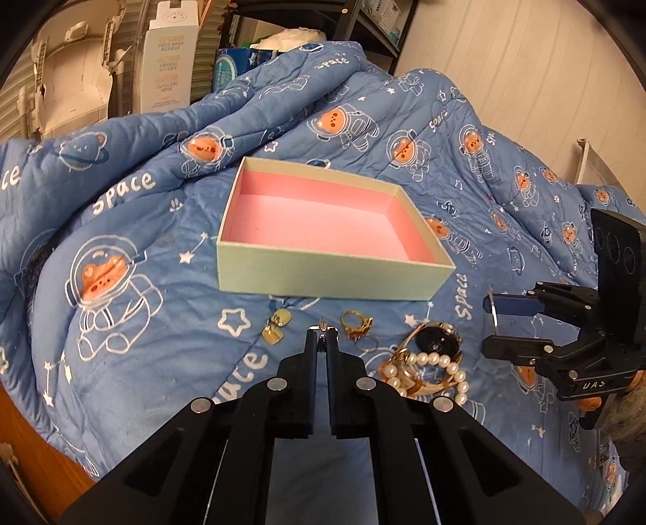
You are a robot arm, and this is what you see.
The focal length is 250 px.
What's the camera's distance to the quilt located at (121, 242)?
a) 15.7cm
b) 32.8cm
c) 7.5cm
a

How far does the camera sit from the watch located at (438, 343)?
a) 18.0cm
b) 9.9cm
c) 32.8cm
a

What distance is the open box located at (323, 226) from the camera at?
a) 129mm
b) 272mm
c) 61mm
b

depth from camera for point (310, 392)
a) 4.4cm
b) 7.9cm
b

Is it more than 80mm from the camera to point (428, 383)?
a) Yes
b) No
a

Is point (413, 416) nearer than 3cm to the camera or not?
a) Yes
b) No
b

